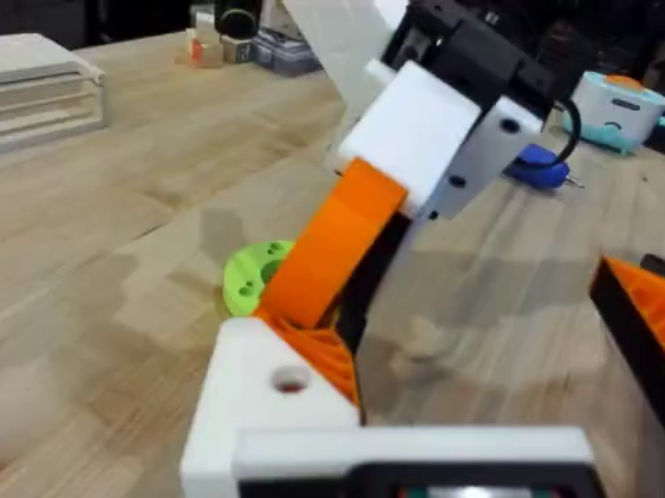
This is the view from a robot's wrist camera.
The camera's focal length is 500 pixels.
Estimate how far from the lens pixel <444, 370> is. (in m) A rough figure will do. Number only.
=> 0.36
Q: distance between pixel <376, 184> and pixel <495, 210>, in m? A rough figure will do. Number only.
=> 0.44
Find which of pixel <376, 184> and pixel <36, 31> lies farther from the camera.
=> pixel <36, 31>
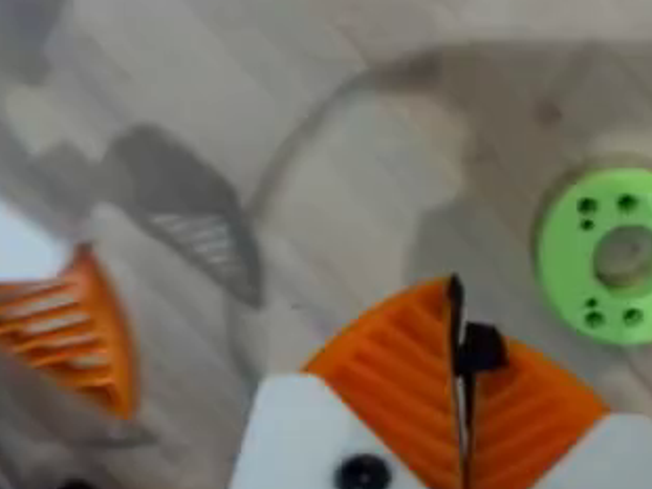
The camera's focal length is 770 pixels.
Estimate how far from the lens pixel <120, 395> is. (in m) A rough figure will do. Number only.
=> 0.26
Q: distance between pixel <120, 395> and pixel <564, 164>, in m? A rough figure will do. Number only.
=> 0.23
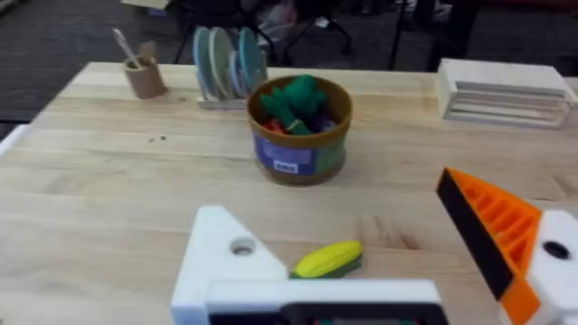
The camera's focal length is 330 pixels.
Estimate how far from the lens pixel <160, 197> is. (in m) A rough figure will do. Number only.
=> 0.45
Q: distance between pixel <372, 146> and pixel <395, 164>, in m? A rough figure will do. Number only.
=> 0.05
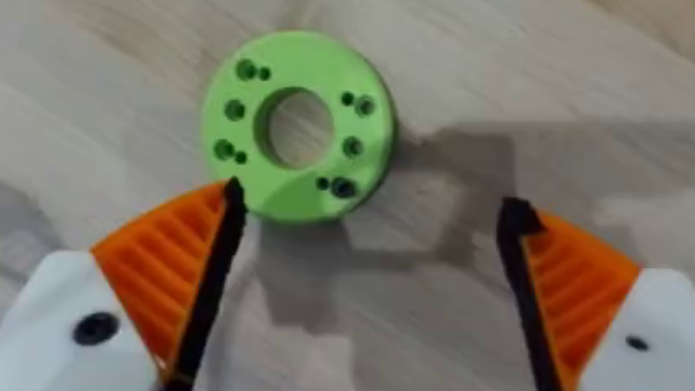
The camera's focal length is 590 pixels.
Estimate how far from the lens pixel <249, 79> is. (in m) A rough figure will do. Number only.
=> 0.27
Q: distance between pixel <669, 222> and pixel <341, 327>, in m? A rough figure will do. Number only.
=> 0.16
